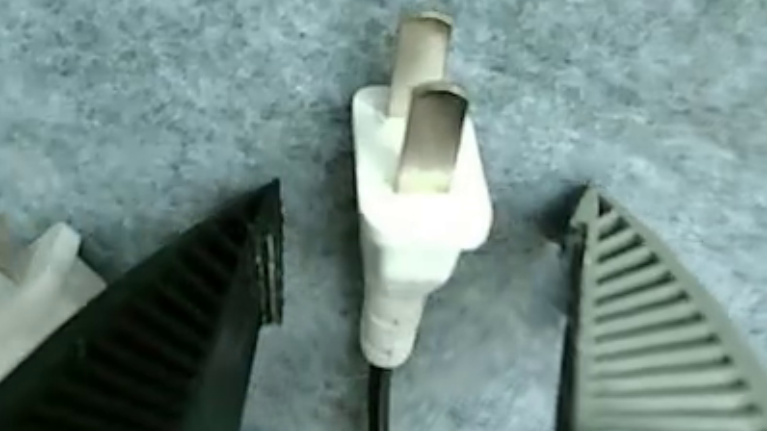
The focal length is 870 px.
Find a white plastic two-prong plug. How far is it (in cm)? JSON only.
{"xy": [421, 181], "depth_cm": 9.9}
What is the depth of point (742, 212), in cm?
12.2
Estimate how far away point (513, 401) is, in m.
0.139
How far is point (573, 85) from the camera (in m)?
0.112
